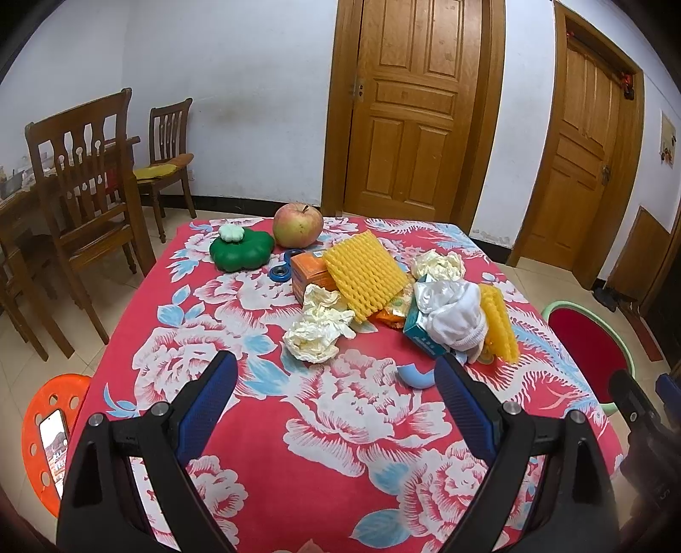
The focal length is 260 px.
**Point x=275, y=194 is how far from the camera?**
About 66.4in.

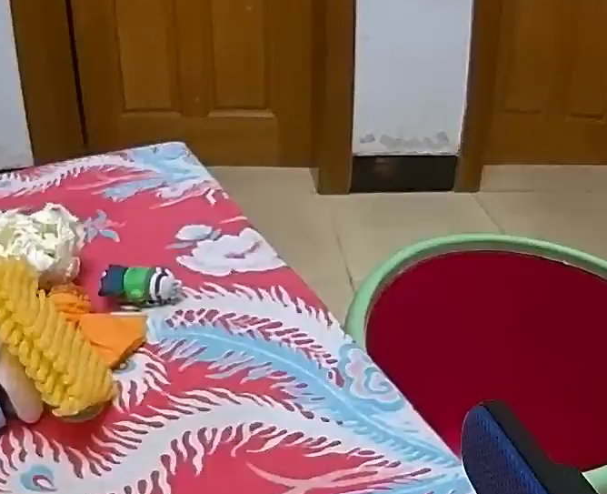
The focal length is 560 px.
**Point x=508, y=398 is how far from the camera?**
About 19.7in.

